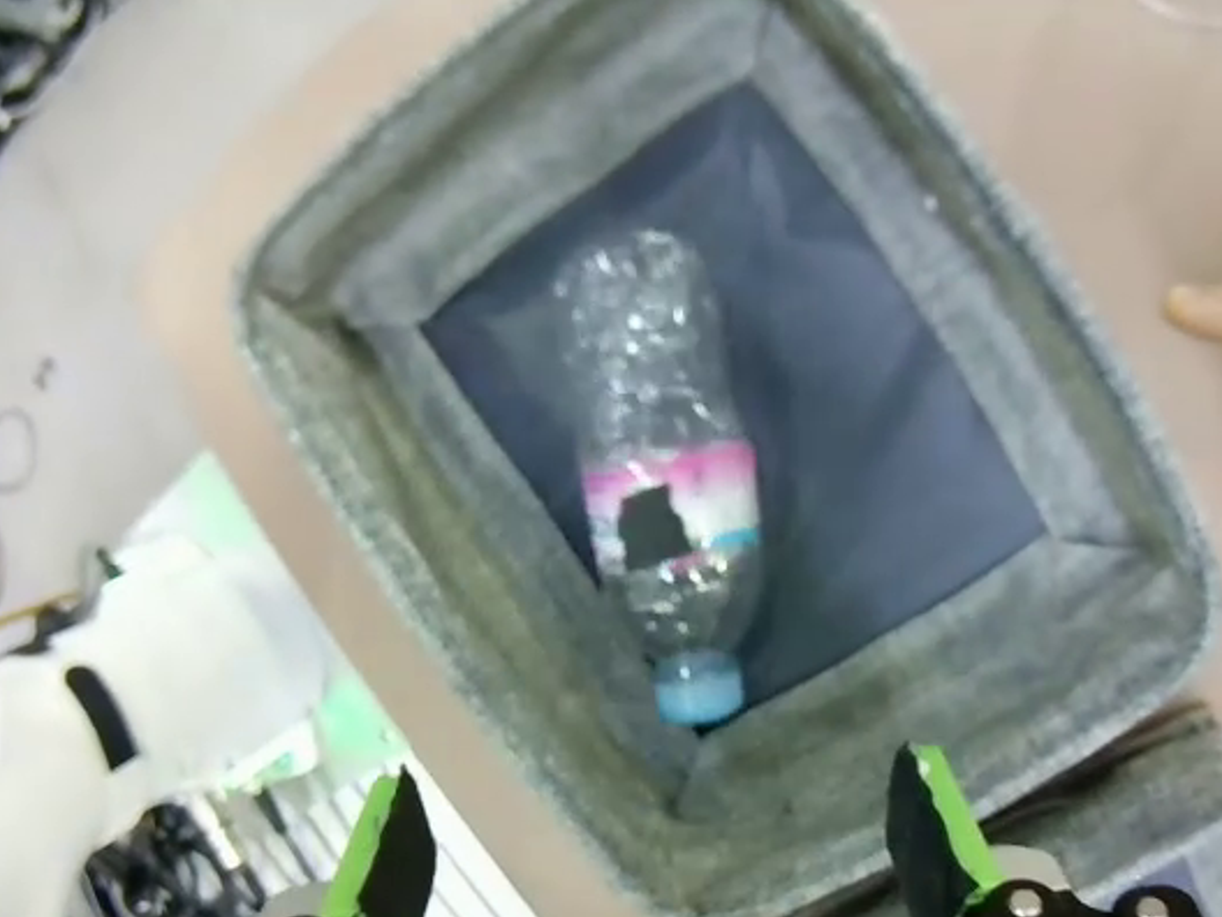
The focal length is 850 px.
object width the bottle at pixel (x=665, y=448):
57 millimetres
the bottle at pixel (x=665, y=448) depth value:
265 millimetres
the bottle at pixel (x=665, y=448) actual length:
172 millimetres
